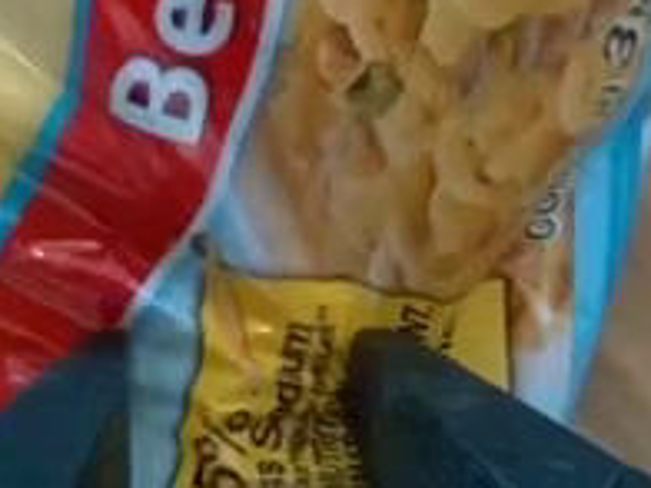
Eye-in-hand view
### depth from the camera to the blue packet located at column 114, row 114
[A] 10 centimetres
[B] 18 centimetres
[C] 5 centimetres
A

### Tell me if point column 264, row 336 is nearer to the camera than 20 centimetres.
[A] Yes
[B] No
A

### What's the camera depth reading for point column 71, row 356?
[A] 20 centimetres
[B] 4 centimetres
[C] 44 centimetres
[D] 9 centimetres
D

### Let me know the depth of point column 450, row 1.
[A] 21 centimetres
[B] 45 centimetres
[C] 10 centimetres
C

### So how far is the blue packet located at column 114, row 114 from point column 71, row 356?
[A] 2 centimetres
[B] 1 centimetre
A

